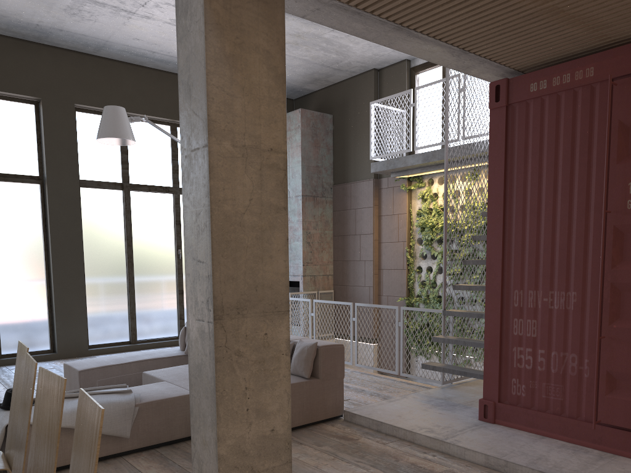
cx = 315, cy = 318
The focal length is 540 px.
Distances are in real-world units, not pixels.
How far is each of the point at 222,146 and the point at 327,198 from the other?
817cm

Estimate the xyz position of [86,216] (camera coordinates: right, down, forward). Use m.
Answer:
(-4.01, -1.78, 9.46)

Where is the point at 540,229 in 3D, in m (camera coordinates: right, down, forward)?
(1.91, -0.75, 4.60)

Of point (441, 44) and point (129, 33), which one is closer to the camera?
point (441, 44)

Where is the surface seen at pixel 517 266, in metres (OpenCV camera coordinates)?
(1.79, -0.46, 4.78)

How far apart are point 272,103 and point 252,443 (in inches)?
78.7

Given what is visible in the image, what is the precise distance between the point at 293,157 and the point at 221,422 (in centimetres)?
844

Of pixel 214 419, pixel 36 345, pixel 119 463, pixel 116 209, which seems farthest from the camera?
pixel 116 209

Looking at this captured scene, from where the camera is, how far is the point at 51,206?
8.91 meters

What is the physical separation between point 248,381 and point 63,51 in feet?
27.1

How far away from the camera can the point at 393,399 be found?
596 cm

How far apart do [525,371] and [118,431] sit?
354cm

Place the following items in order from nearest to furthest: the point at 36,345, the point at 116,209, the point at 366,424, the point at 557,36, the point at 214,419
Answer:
the point at 214,419
the point at 557,36
the point at 366,424
the point at 36,345
the point at 116,209

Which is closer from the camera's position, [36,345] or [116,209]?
[36,345]

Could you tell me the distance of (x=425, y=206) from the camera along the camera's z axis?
31.1ft

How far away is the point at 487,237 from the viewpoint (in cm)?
496

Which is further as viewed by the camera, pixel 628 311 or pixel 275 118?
pixel 628 311

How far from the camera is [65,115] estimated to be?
893cm

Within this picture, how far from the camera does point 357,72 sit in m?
10.2

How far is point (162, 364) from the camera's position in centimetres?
676

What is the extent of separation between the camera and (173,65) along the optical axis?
9681 millimetres

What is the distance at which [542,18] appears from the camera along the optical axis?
12.0 ft

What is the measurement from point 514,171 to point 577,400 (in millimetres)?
2033
